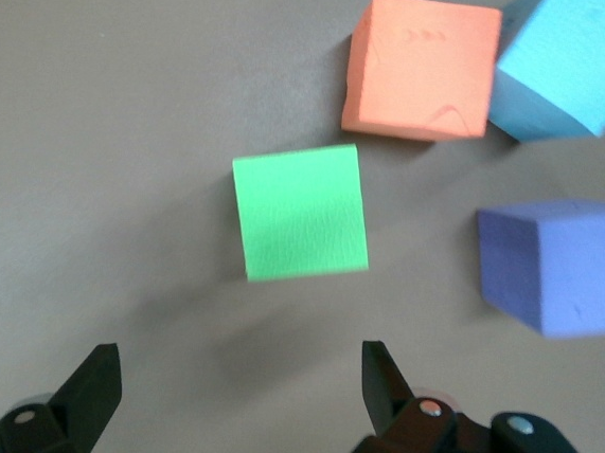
What's the camera's distance to the orange block at x=422, y=53 in mm?
197 mm

Measure the sideways offset of the green block at x=300, y=198 from the jaws. In mm, please.
Right by 27 mm

the move, not forward, that aims the claw at the orange block at x=422, y=53 in mm?
Right by 85 mm, up by 126 mm

gap between jaw tips and the blue block at x=549, y=72 in mm?
192 mm

how far forward along the approach axis is the green block at x=300, y=198 relative to the finger tips
In mm, please.
41 mm

From the hand camera, give the green block at x=300, y=198's vertical offset from the gripper centerline. In mm, please.
Up by 56 mm

